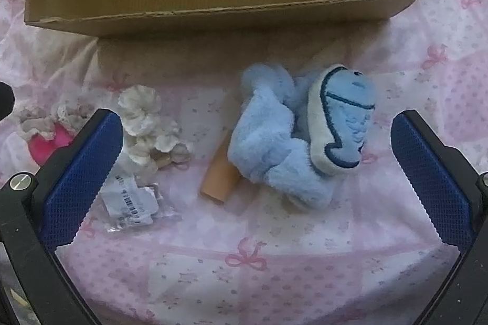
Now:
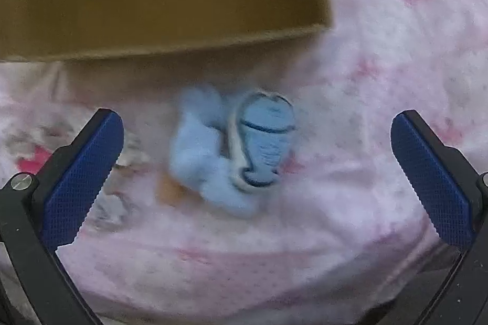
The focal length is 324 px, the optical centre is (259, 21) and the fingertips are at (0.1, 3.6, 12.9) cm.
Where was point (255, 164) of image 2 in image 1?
[342, 139]
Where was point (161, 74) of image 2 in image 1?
[217, 56]
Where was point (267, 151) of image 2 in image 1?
[355, 126]
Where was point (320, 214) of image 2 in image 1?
[398, 206]
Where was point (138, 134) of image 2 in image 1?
[181, 123]
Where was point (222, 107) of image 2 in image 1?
[293, 86]
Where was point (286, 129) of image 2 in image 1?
[370, 107]
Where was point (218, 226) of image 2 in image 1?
[276, 225]
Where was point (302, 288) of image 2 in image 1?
[370, 295]
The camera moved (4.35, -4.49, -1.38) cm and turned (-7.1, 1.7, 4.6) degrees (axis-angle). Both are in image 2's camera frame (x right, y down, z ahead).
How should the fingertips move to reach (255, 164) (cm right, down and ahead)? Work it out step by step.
Same point in image 1: (342, 139)
Lens distortion: too large to triangulate
Estimated depth ≈ 17.2 cm
Right of the camera ≈ -0.3 cm
Down from the camera ≈ 8.1 cm
From the fingertips = (right, down, depth) - fingertips = (-0.3, 8.1, 17.2) - (0.1, 3.6, 12.9) = (-0.4, 4.5, 4.3) cm
Would closing now pinch that exact spot? no
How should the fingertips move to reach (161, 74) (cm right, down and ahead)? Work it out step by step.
Same point in image 1: (217, 56)
Lens distortion: small
Without the rotation = (217, 56) rotated by (7.1, -1.7, -4.6) degrees = (209, 19)
Disparity in y = 19 - 74 = -55 px
Pixels from centre = 19 - 21 = -2 px
Depth = (focal length × move down - pixels from centre × move ahead) / disparity = (324 × (-4.49) - (-2) × (-1.38)) / (-55) = (-1454.76 - 2.76) / (-55) = -1457.52 / (-55) = 26.5 cm
Right of the camera ≈ -8.3 cm
Down from the camera ≈ 4.4 cm
From the fingertips = (right, down, depth) - fingertips = (-8.3, 4.4, 26.5) - (0.1, 3.6, 12.9) = (-8.4, 0.8, 13.6) cm
Would closing now pinch that exact spot? no
